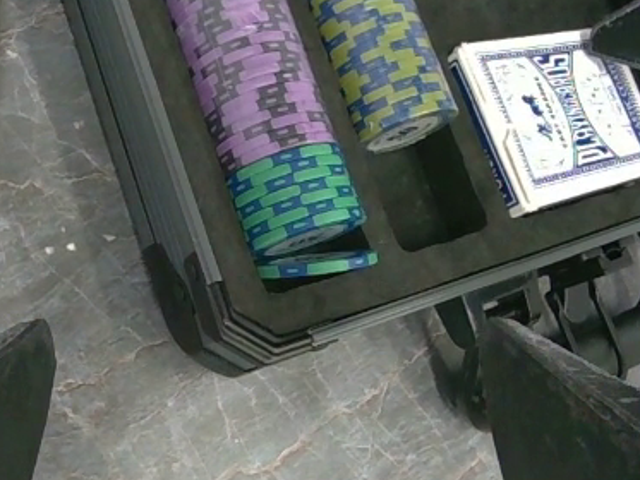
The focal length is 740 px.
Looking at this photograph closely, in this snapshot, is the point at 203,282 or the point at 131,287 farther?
the point at 131,287

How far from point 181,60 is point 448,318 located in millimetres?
125

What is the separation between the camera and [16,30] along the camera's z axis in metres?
0.258

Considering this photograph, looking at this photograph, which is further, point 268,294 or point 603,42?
point 603,42

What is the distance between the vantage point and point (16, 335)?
12.9 cm

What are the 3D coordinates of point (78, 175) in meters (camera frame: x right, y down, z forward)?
(-0.084, -0.022, 0.253)

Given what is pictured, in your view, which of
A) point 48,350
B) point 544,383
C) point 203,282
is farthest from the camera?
point 203,282

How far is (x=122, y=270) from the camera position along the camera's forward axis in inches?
9.87

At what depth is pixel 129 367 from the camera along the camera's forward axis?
0.794 ft

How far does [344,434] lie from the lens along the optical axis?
0.894ft

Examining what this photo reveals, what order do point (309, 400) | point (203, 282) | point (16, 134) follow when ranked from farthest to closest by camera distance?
point (309, 400)
point (16, 134)
point (203, 282)

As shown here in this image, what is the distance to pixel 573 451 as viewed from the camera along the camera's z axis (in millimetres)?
105

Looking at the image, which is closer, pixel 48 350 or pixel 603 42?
pixel 48 350

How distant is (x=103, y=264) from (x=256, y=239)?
0.209ft

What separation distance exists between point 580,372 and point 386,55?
0.510ft

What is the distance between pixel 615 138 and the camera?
11.83 inches

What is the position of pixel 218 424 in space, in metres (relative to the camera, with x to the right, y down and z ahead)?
(-0.035, 0.063, 0.251)

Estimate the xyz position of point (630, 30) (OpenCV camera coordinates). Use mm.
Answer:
(118, -80, 290)

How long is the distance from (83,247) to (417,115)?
4.71 inches

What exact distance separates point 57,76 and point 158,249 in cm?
7.9

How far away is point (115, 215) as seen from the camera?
25.5cm

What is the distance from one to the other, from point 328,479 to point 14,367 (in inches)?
6.49

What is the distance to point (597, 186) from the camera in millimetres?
287
